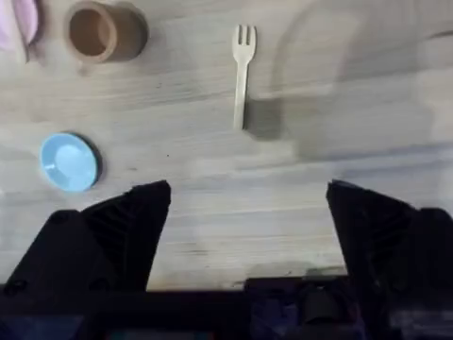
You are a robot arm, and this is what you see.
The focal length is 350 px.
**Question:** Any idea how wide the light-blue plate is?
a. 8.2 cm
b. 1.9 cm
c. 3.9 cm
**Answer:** a

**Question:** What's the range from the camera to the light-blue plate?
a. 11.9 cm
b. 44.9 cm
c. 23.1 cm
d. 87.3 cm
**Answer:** b

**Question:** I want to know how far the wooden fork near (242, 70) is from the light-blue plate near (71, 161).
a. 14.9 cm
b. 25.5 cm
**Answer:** b

